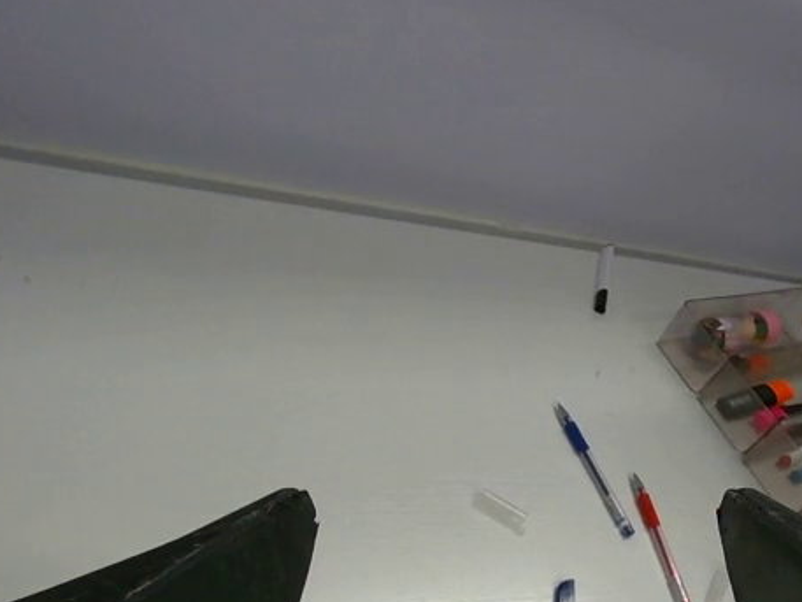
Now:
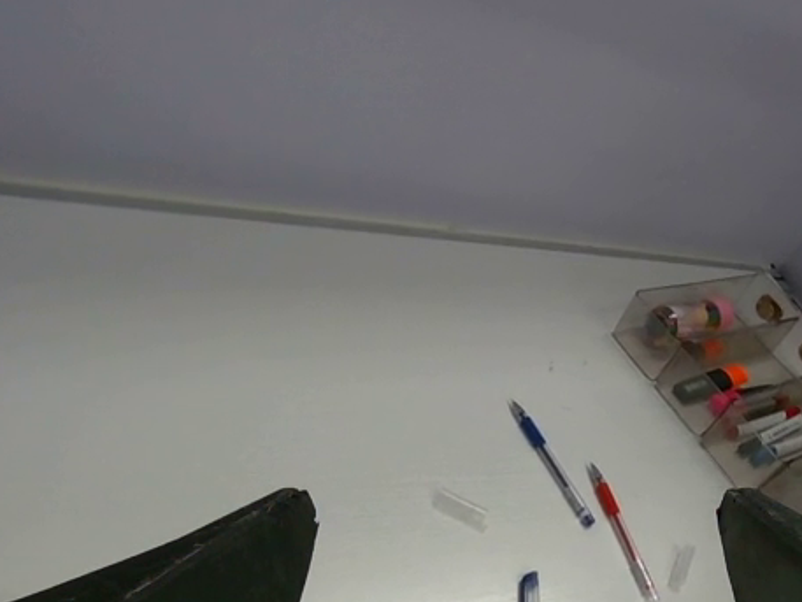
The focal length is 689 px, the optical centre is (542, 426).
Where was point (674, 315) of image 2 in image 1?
[722, 327]
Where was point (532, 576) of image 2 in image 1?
[569, 584]
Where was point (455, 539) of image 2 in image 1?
[492, 541]
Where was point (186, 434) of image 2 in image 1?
[234, 418]
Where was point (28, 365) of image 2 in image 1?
[86, 341]
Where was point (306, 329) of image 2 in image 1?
[355, 320]
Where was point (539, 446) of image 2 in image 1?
[582, 452]
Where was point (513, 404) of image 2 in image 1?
[558, 407]
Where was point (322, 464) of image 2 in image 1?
[364, 456]
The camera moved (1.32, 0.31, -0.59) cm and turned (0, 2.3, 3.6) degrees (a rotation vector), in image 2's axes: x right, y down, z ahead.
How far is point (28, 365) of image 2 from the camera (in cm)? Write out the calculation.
In image 1: (86, 341)
Lens distortion: small
Corrected for the turn = (86, 341) rotated by (0, -2.3, -3.6) degrees = (41, 369)
Disparity in x = 41 - 28 = 13 px
Pixels from centre = 41 - 542 = -501 px
Depth = (focal length * move right - pixels from centre * move ahead) / disparity = (689 * 1.32 - (-501) * (-0.59)) / 13 = (909.48 - 295.59) / 13 = 613.89 / 13 = 47.2 cm
